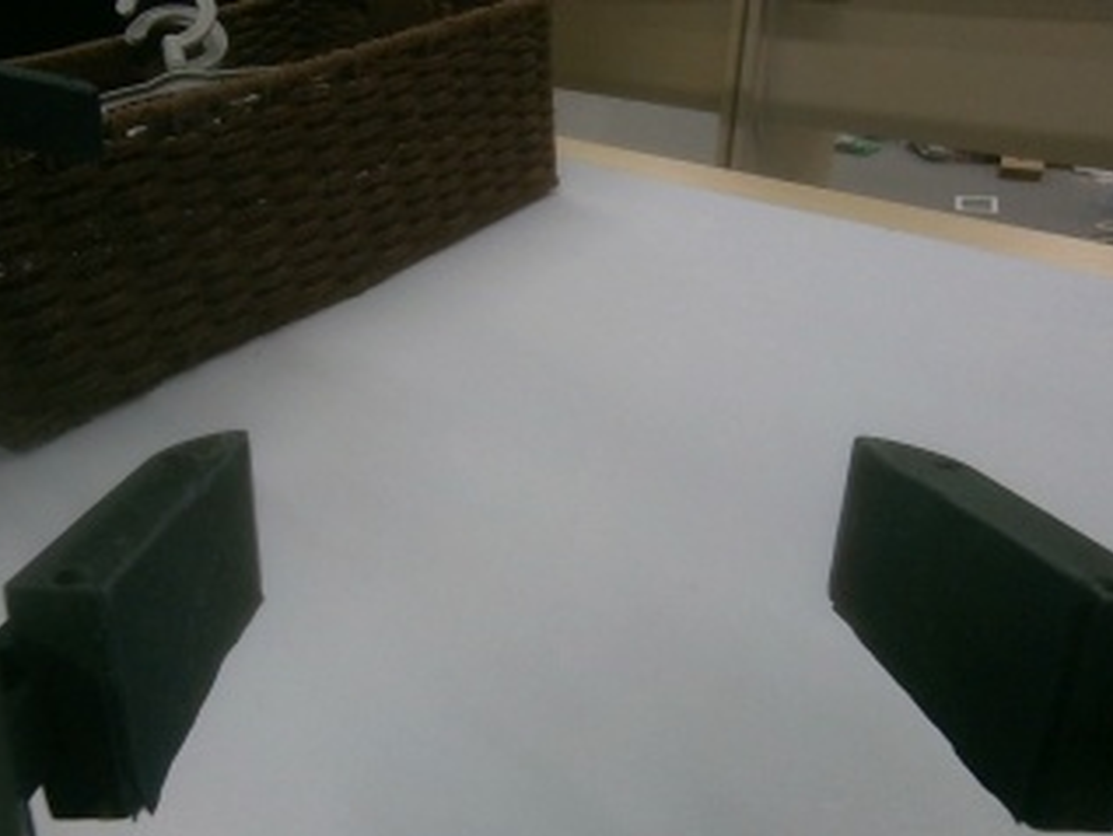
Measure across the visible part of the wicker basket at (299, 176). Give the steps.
Actual size ≈ 11.8 cm
Opposite edges: (165, 96), (282, 323)
Size in pixels = sqrt((282 - 165)^2 + (323 - 96)^2) = 255 px
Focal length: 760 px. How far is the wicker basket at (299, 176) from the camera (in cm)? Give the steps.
Distance = focal length * actual size / size in pixels = 760 * 11.8 / 255 = 35.2 cm
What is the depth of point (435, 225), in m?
0.451
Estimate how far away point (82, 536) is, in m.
0.072
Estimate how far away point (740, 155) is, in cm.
173.5
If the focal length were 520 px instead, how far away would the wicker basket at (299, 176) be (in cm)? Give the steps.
Distance = focal length * actual size / size in pixels = 520 * 11.8 / 255 = 24.1 cm
